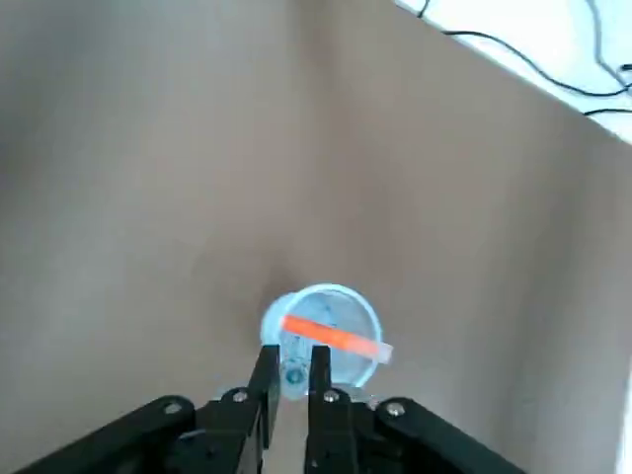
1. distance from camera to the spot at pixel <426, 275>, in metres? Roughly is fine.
About 0.45 m from the camera.
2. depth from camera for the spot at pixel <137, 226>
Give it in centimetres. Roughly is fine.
The spot at pixel <137, 226> sits about 37 cm away.
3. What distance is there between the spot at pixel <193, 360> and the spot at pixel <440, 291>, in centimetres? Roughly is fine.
Somewhere around 28 cm.
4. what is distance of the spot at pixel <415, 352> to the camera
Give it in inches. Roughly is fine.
Somewhere near 17 in.
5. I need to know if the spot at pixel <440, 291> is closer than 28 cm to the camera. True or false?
False.
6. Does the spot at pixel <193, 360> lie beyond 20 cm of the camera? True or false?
True.
